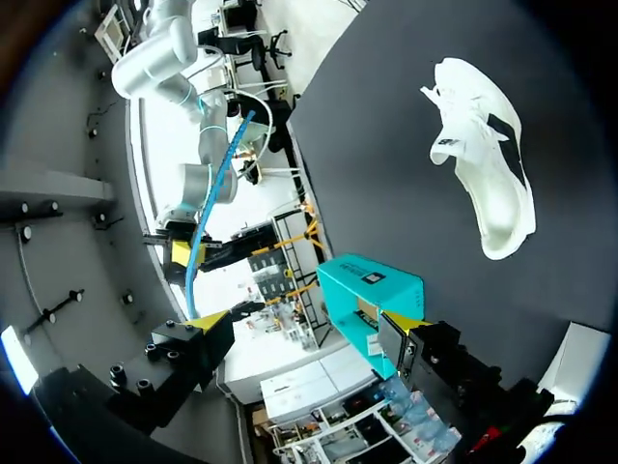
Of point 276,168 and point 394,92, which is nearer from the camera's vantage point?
point 394,92

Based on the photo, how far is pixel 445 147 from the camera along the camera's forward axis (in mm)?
154

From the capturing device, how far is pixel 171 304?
2547mm

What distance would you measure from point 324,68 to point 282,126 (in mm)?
1840

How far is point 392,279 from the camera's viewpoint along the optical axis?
50.8 cm

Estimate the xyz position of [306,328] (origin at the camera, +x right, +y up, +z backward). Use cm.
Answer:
(-0.2, -152.3, -319.0)

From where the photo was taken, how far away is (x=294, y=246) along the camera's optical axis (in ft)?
11.032

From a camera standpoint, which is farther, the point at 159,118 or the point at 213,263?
the point at 159,118

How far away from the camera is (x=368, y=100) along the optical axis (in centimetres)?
40.3

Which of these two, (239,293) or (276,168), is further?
(239,293)

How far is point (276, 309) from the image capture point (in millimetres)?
3336

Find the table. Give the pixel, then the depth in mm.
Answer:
[386,174], 466 mm

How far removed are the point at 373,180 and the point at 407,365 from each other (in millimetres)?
522

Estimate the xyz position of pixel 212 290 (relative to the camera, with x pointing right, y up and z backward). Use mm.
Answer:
(-1554, -880, -3051)

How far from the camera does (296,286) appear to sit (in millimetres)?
2958

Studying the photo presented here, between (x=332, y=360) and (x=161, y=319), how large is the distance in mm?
2868

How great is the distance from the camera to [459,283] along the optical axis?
341 millimetres

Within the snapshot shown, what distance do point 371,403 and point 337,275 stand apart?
262.2 cm
